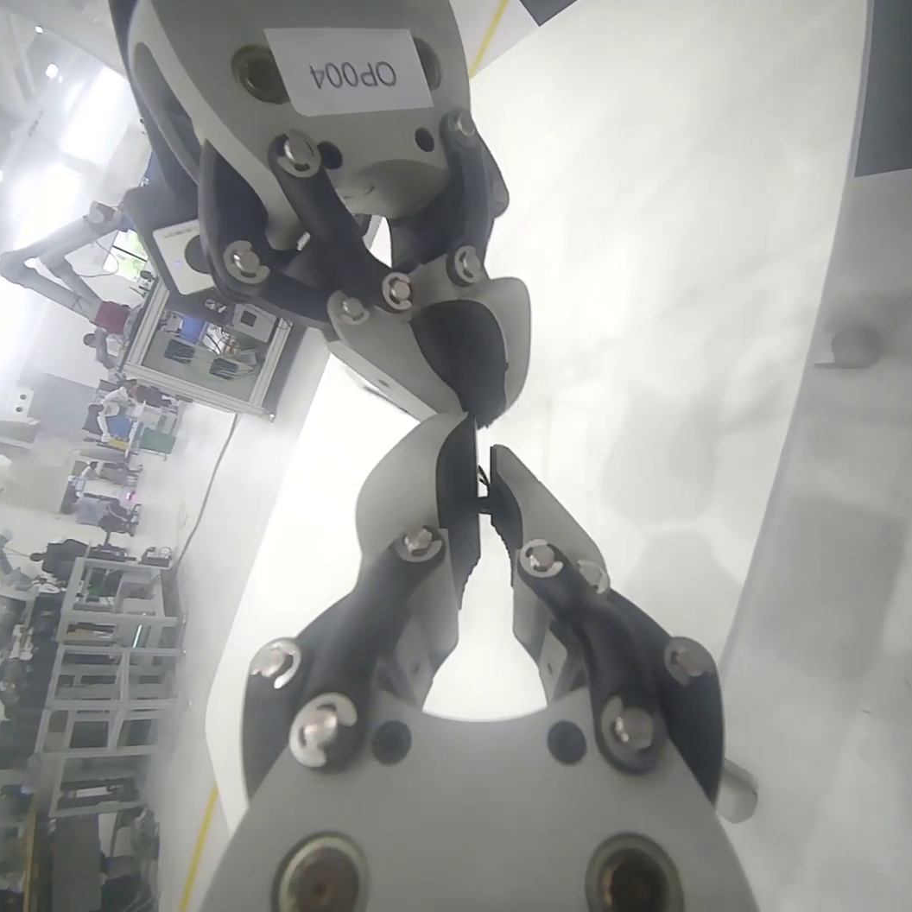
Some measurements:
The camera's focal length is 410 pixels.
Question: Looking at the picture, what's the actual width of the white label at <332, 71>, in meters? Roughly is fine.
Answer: 0.02

